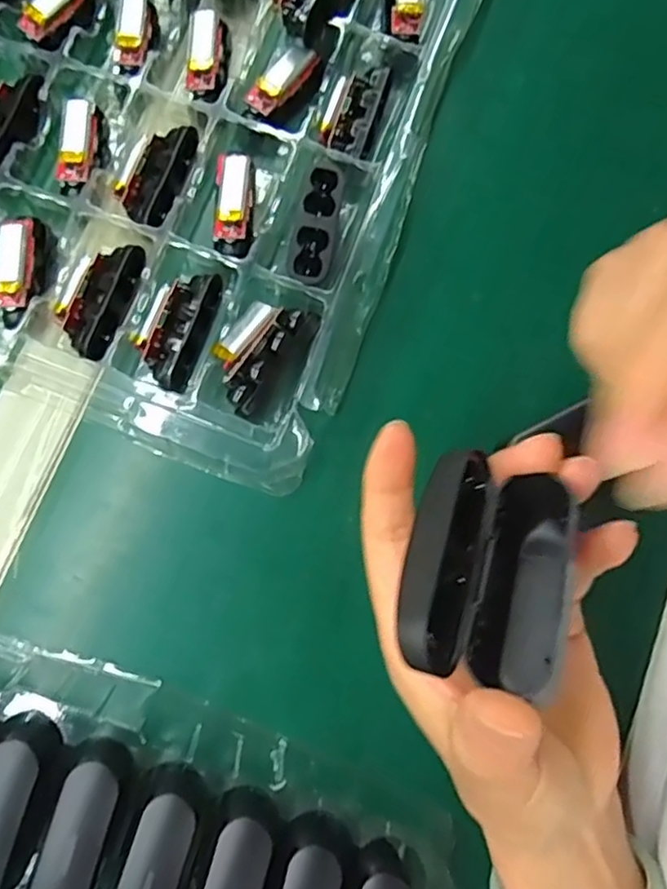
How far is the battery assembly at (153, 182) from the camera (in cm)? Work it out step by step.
Edge pixels: (189, 126), (132, 221)
Physical size ≈ 5.7 cm
Apparent size = √((189 − 132)² + (221 − 126)²) = 111 px
Focal length ≈ 640 px
Depth = focal length × physical size / apparent size = 640 × 5.7 / 111 = 32.9 cm
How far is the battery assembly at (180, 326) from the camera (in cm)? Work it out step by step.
Edge pixels: (215, 273), (164, 390)
Physical size ≈ 6.2 cm
Apparent size = √((215 − 164)² + (390 − 273)²) = 128 px
Depth = focal length × physical size / apparent size = 640 × 6.2 / 128 = 31.0 cm
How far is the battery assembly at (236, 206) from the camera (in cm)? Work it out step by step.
Edge pixels: (237, 153), (231, 257)
Physical size ≈ 5.1 cm
Apparent size = √((237 − 231)² + (257 − 153)²) = 104 px
Depth = focal length × physical size / apparent size = 640 × 5.1 / 104 = 31.4 cm
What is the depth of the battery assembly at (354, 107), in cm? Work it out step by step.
Edge pixels: (377, 68), (346, 155)
Physical size ≈ 4.9 cm
Apparent size = √((377 − 346)² + (155 − 68)²) = 92 px
Depth = focal length × physical size / apparent size = 640 × 4.9 / 92 = 34.1 cm
